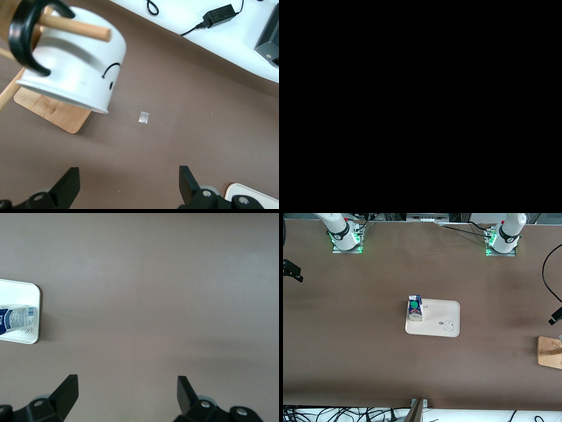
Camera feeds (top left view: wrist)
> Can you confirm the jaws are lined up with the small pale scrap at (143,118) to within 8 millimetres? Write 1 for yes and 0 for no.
0
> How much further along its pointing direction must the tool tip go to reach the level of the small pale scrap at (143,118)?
300 millimetres
